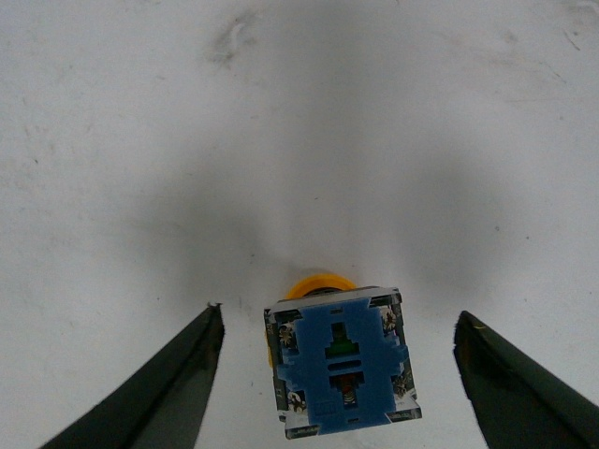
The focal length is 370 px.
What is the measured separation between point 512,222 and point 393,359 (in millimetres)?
112

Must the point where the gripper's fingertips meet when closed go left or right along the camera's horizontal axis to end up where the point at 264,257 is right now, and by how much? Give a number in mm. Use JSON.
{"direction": "left", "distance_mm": 24}

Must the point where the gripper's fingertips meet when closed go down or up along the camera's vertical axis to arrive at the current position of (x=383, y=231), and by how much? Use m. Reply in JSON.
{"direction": "up", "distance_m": 0.021}

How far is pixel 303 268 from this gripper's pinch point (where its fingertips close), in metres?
0.06

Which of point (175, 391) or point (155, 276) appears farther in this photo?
point (155, 276)

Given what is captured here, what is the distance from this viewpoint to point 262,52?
0.17 m

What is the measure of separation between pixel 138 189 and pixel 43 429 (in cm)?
10.7

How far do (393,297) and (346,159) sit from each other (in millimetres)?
91

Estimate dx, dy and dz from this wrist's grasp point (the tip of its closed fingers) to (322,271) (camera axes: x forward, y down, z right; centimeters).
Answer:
(6.0, -0.3, 0.1)

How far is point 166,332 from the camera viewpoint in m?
0.16

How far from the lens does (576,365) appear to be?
160mm

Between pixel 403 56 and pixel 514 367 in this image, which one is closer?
pixel 514 367

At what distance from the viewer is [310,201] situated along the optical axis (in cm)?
16.5

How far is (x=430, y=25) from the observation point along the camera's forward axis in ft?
0.58

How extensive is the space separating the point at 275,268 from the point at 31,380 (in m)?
0.11

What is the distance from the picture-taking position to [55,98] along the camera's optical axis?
169 mm

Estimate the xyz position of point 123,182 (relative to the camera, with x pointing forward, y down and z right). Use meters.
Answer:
(0.165, -0.021, -0.079)

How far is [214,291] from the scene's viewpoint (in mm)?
160

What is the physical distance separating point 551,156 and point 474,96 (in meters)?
0.04

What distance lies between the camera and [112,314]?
0.16 metres

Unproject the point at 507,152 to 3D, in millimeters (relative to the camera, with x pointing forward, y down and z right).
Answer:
(170, -35, 95)

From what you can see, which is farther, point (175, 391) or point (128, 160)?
point (128, 160)

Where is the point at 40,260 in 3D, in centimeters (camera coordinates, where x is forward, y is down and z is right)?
(16.1, 1.3, -11.3)

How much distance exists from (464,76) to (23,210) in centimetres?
20.9

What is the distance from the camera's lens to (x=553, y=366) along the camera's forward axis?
0.16 metres
